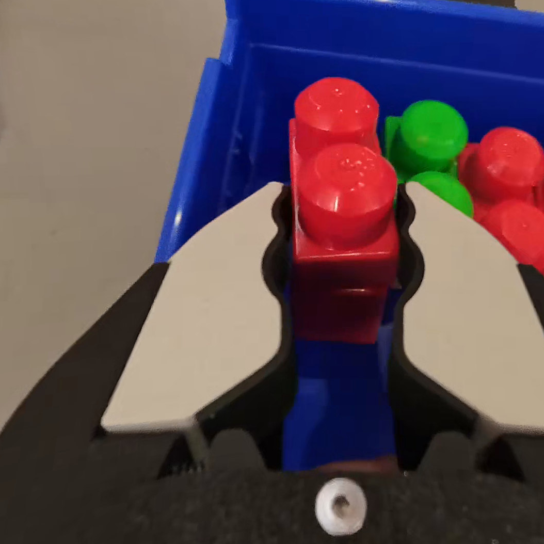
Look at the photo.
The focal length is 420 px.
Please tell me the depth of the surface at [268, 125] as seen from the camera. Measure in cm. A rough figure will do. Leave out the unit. 18
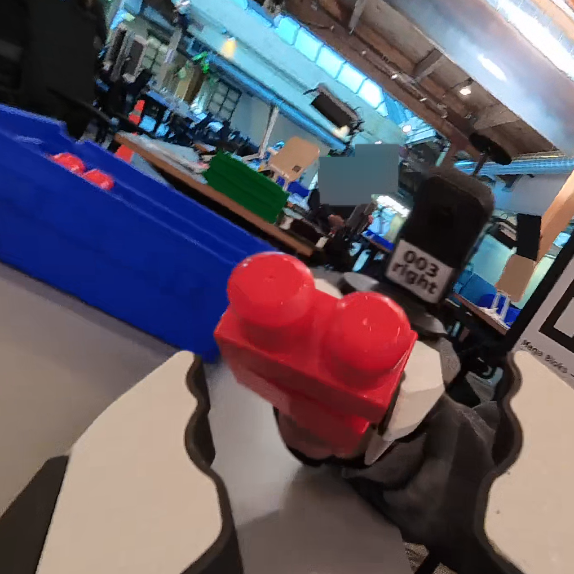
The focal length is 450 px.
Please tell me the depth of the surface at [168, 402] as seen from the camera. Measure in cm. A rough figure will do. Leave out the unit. 10
